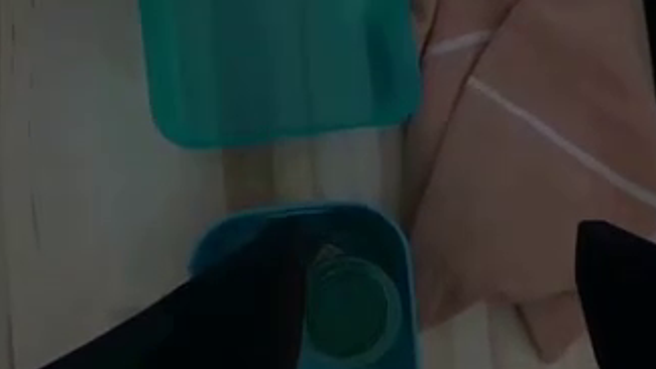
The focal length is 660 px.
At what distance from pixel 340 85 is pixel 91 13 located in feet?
0.457

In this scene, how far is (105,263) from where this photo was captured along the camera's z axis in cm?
36.2

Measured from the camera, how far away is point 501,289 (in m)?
0.336

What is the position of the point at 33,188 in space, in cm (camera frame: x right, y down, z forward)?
(-15.2, 0.1, 35.7)

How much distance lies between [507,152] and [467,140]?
26mm

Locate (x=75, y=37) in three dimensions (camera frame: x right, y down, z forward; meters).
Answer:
(-0.134, -0.079, 0.359)

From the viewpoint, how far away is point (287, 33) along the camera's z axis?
374 mm

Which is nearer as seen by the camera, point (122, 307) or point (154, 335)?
point (154, 335)

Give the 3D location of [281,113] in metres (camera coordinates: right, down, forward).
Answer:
(-0.025, -0.040, 0.373)

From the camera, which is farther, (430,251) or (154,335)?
(430,251)

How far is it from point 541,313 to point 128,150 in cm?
24.9

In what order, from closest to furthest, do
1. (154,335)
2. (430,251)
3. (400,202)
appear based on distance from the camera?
(154,335) < (430,251) < (400,202)

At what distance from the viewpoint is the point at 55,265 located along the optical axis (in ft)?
1.176

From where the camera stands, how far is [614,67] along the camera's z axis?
377 mm

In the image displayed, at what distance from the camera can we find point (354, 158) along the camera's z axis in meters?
0.379

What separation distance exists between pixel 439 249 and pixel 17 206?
0.718 ft

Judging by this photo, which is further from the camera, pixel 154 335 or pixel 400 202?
pixel 400 202

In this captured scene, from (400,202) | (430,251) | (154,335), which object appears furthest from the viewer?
(400,202)

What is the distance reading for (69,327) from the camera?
36.0cm

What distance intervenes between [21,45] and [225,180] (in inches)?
5.00

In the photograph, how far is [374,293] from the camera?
0.270 meters

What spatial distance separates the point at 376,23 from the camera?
374mm

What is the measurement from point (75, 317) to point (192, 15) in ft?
0.562
